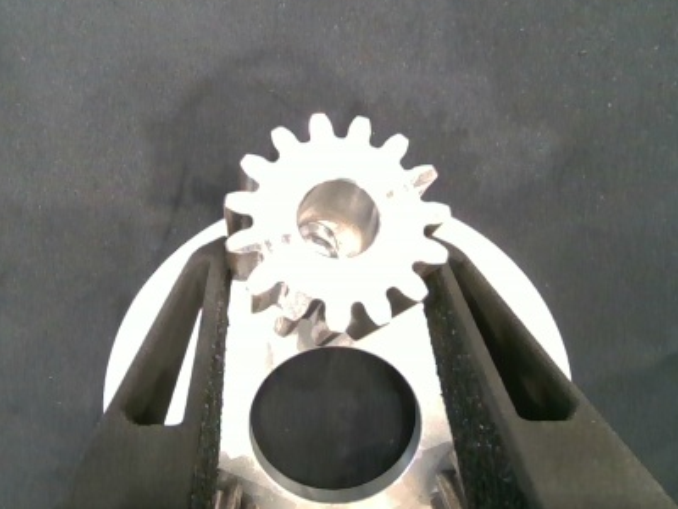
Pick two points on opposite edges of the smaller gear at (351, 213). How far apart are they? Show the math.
True size ≈ 4.2 cm
Opposite edges: (238, 279), (431, 168)
Size in pixels = √((431 − 238)² + (279 − 168)²) = 223 px
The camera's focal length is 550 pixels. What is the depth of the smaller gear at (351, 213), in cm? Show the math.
Distance = focal length × true size ÷ size in pixels = 550 × 4.2 ÷ 223 = 10.4 cm
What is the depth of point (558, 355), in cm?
15.4
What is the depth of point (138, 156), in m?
0.155
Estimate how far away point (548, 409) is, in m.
0.082
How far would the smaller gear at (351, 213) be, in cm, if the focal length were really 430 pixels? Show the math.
Distance = focal length × true size ÷ size in pixels = 430 × 4.2 ÷ 223 = 8.1 cm
